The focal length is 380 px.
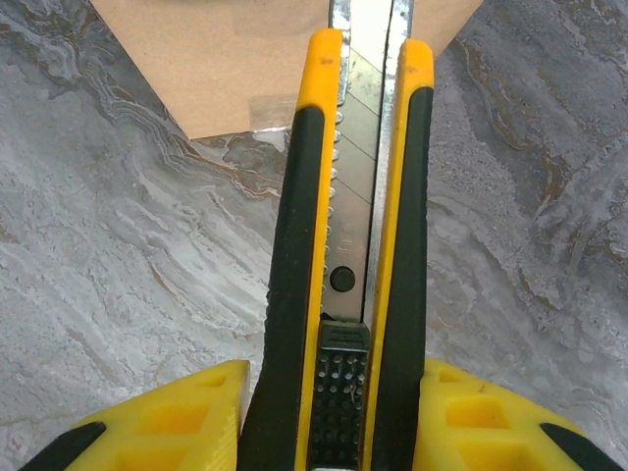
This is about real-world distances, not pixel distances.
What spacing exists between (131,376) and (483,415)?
21.3 centimetres

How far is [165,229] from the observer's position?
0.23 metres

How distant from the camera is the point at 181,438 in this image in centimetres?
5.9

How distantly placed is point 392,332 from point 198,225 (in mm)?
185

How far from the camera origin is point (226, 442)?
0.203ft

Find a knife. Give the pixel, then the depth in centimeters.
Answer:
(348, 245), 8.3 centimeters

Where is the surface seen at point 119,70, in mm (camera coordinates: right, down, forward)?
(-123, -104, 237)

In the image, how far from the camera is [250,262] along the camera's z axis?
237mm

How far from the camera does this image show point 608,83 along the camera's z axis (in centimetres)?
27.8

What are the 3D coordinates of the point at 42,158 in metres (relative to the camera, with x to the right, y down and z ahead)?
(-0.164, -0.047, 0.228)

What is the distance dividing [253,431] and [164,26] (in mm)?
128

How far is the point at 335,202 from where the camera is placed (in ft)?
0.27

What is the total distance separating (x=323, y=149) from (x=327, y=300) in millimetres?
32

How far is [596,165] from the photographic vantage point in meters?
0.27

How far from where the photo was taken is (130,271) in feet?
0.75

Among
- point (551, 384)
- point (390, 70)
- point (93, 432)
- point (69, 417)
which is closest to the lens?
point (93, 432)

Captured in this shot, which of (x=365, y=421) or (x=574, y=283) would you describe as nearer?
(x=365, y=421)

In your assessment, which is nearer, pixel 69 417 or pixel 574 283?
pixel 69 417
